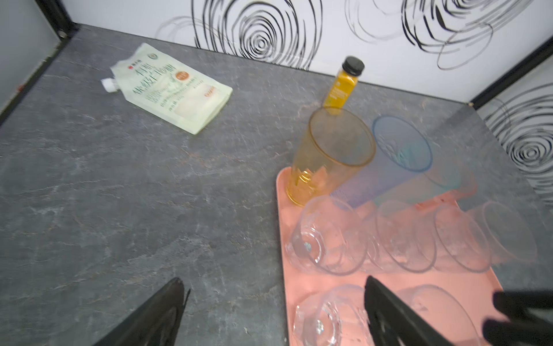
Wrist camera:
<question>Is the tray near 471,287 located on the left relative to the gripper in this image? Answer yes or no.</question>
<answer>No.</answer>
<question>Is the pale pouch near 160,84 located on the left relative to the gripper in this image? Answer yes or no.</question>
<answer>Yes.</answer>
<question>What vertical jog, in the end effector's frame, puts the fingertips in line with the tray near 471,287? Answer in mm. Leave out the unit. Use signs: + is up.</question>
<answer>-217</answer>
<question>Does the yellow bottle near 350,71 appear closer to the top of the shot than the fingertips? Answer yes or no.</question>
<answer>Yes.</answer>
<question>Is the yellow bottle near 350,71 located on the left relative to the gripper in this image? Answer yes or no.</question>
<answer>No.</answer>
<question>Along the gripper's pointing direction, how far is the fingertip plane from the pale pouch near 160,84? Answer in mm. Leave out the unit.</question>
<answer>338</answer>
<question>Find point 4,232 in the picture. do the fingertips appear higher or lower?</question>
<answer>Lower.</answer>
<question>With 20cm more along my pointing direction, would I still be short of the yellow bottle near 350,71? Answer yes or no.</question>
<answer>Yes.</answer>
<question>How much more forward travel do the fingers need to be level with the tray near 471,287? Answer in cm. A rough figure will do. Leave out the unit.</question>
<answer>15</answer>
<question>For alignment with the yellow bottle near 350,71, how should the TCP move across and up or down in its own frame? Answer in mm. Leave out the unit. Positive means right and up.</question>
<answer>153, 89</answer>
